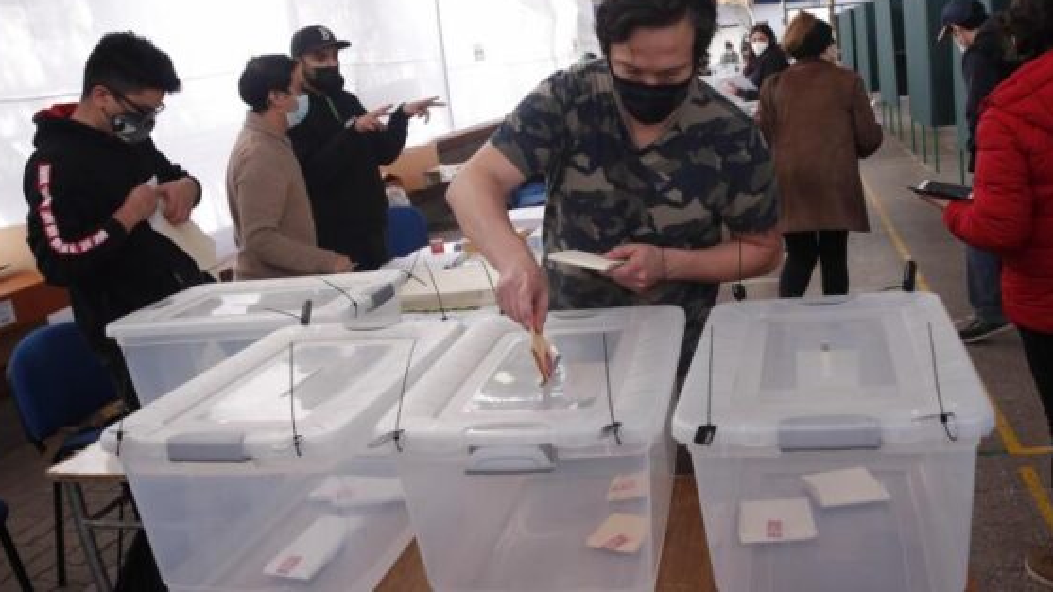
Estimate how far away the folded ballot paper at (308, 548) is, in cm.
142.3
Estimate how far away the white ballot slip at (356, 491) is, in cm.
145.9
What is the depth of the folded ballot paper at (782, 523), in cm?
125.6
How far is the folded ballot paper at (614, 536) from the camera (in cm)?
130.3
